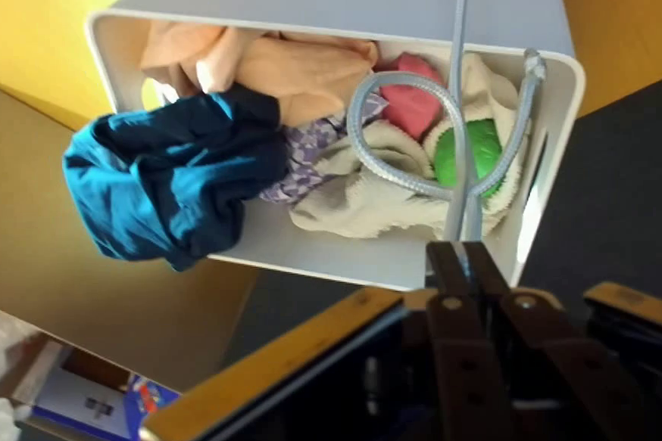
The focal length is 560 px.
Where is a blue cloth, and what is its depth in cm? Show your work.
Pixel: (164, 166)
Edge pixels: (78, 208), (286, 159)
Apparent span = sqrt((286 - 78)^2 + (208 - 159)^2) = 214 px
Physical span: about 20.0 cm
Distance = focal length * physical span / apparent span = 560 * 20.0 / 214 = 52.3 cm
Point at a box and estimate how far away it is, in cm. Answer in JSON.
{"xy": [383, 1], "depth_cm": 43.8}
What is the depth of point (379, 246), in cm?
64.3
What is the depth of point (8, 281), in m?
0.620
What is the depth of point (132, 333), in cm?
66.8
